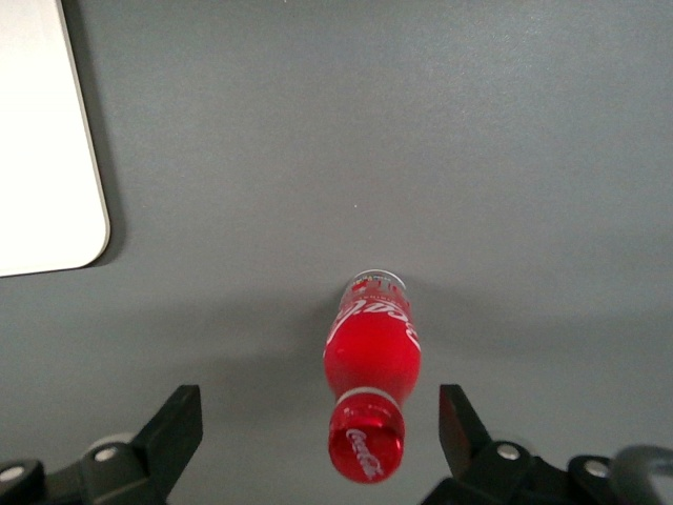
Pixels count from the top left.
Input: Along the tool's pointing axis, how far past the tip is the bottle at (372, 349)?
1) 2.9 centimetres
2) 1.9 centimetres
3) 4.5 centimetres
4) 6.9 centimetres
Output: 1
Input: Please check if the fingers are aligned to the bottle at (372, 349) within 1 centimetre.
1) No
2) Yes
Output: 1
